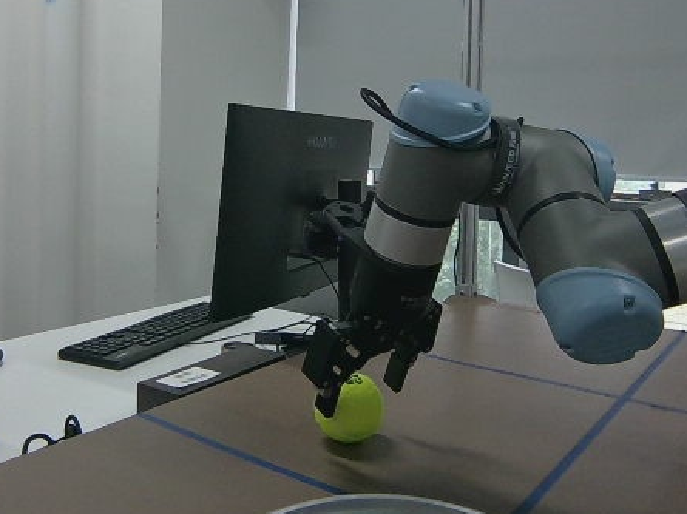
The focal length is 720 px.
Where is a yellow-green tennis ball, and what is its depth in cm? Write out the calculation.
Position in the image: (355, 420)
Edges: (327, 436), (379, 389)
Size in the image = √((379 - 327)² + (436 - 389)²) = 70 px
Real size ≈ 6.6 cm
Depth = focal length · real size / size in the image = 720 · 6.6 / 70 = 67.9 cm
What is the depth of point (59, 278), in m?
2.52
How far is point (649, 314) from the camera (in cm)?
46.7
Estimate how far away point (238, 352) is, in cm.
111.1
